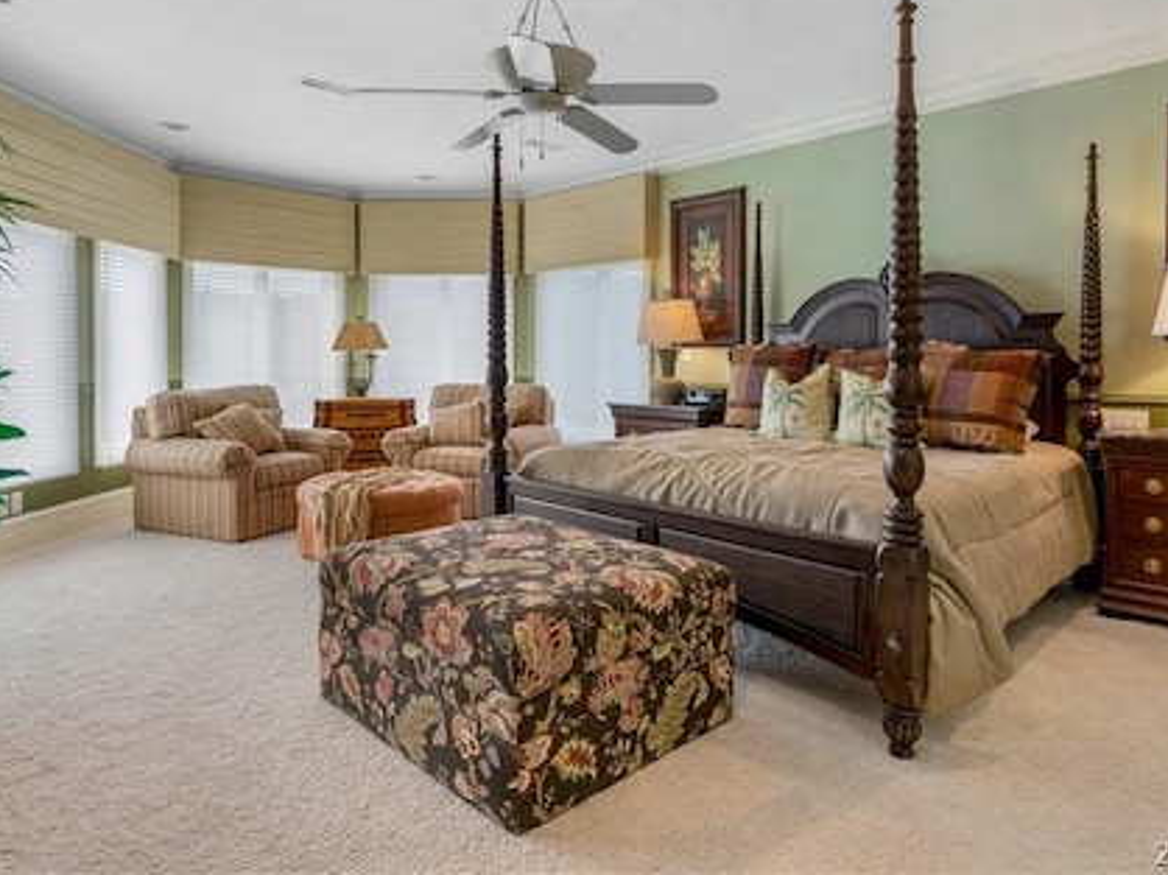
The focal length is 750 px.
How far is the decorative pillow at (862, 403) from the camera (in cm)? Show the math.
Edge pixels: (860, 372), (860, 446)
Real size ≈ 35.5 cm
Size in pixels = 446 - 372 = 74 px
Depth = focal length × real size / size in pixels = 750 × 35.5 / 74 = 359.8 cm
